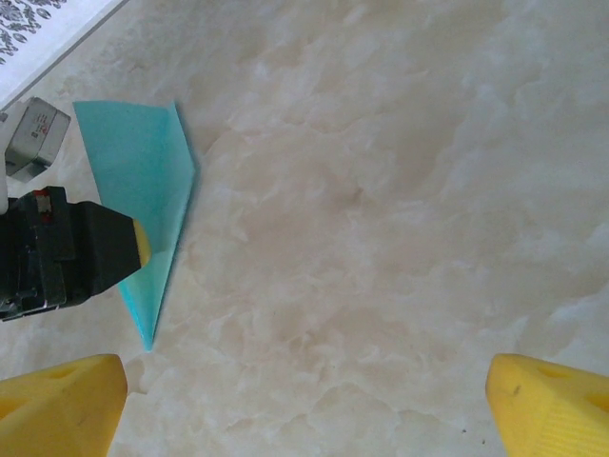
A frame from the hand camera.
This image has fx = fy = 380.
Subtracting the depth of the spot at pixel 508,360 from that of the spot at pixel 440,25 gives 131 mm.
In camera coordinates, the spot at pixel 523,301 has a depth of 162 mm.
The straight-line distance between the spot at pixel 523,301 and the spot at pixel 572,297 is 18 mm.
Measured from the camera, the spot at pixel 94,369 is 81 mm away.
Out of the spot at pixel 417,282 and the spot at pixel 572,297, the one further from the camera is the spot at pixel 417,282.
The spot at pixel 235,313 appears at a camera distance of 244 mm.
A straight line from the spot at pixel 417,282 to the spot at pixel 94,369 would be 148 mm long.
